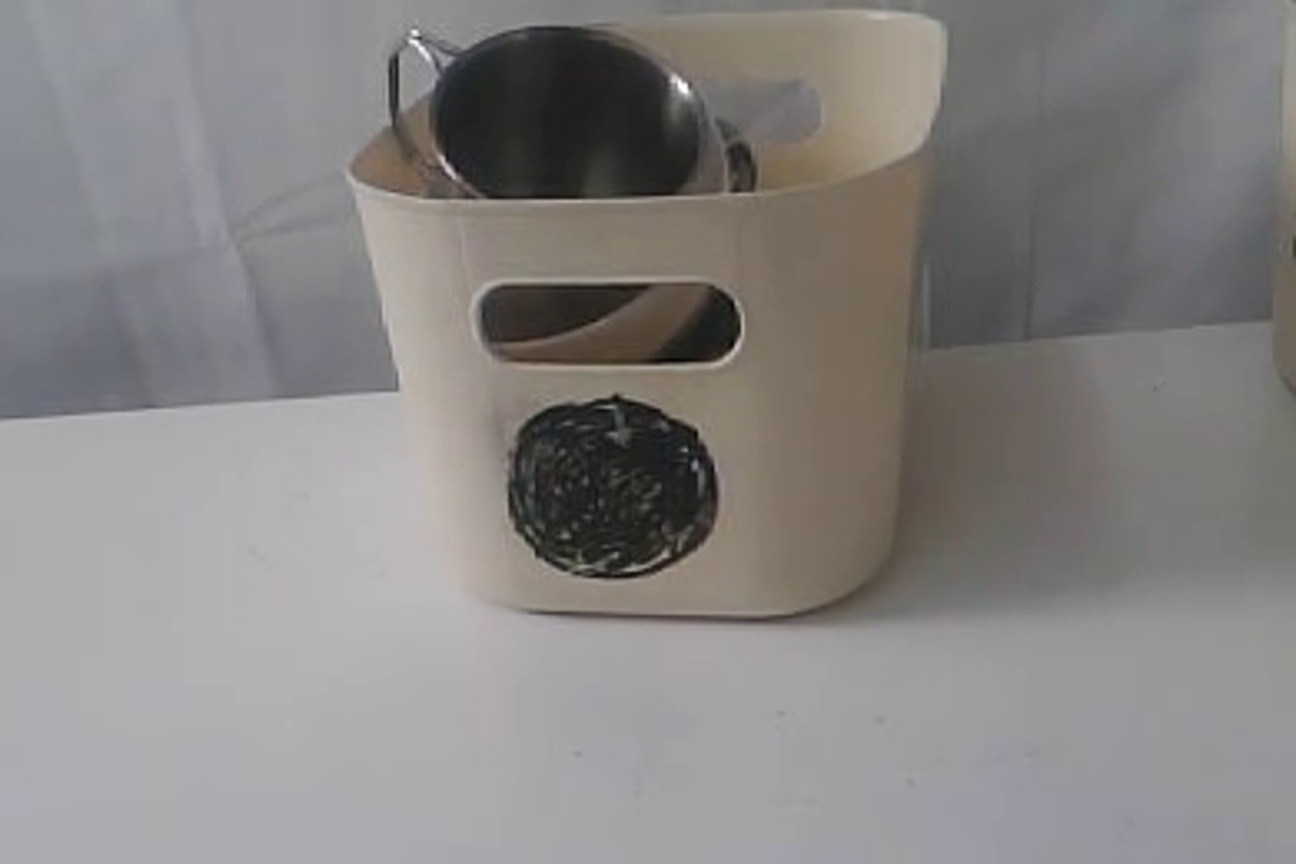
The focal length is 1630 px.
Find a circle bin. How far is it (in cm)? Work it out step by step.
Location: (722, 486)
Opposite edges: (383, 303), (908, 317)
Span in the image = √((908 − 383)² + (317 − 303)²) = 525 px
True span ≈ 15.6 cm
Distance from the camera = focal length × true span / span in the image = 1630 × 15.6 / 525 = 48.4 cm
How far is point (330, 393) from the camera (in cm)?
79.6
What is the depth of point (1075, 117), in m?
0.733
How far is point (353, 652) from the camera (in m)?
0.535
